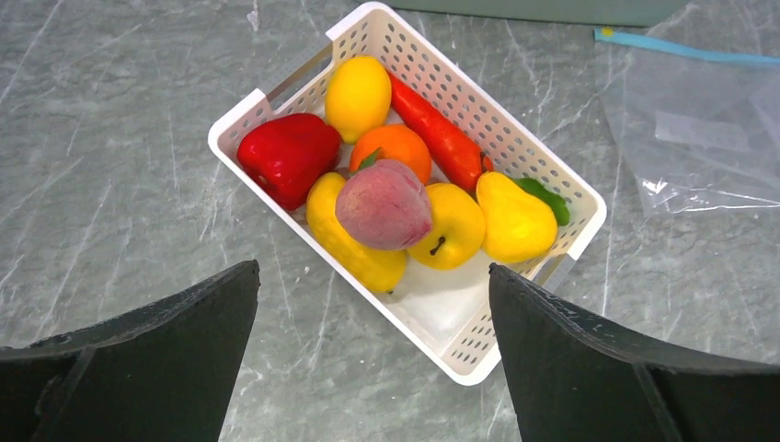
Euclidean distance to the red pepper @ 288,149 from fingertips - 22.3 centimetres
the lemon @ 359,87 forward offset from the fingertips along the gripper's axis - 25.1 centimetres
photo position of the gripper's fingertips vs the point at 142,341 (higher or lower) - higher
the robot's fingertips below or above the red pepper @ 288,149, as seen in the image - below
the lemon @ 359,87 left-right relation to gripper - left
